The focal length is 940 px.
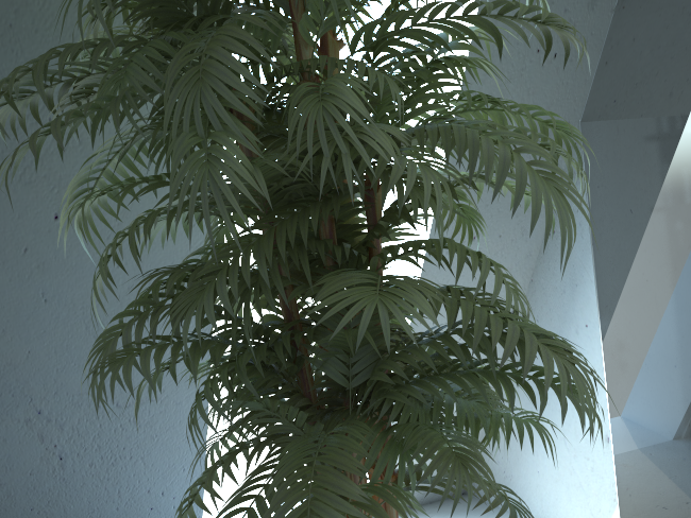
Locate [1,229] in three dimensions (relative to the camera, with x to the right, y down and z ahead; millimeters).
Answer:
(-821, -68, 2332)

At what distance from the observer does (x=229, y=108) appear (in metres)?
1.44

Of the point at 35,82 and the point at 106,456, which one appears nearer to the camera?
the point at 35,82

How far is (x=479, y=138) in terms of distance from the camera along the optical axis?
1409mm

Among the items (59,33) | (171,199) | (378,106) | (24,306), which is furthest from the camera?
(24,306)

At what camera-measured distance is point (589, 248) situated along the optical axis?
2852 mm

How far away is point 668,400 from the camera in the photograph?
2591 mm

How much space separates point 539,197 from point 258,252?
17.1 inches

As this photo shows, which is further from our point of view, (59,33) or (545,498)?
(545,498)

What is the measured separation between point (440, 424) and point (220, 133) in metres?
0.59

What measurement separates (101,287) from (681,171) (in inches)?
61.4

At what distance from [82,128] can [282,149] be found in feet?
2.22

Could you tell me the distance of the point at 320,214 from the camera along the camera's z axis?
1.57 m

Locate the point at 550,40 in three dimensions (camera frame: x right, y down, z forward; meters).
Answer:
(0.33, -0.35, 1.52)

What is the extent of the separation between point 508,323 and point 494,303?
0.13 m

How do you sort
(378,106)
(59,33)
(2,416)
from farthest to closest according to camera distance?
(2,416) > (59,33) > (378,106)

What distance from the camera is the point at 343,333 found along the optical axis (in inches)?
56.0

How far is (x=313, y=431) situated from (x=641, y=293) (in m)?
1.47

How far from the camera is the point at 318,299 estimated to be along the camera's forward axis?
3.99 feet

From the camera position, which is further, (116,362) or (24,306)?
(24,306)

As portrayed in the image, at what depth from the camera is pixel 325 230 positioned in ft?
5.18

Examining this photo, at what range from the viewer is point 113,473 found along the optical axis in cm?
296

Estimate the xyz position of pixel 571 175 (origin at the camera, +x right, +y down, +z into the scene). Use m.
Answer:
(0.40, -0.15, 1.64)
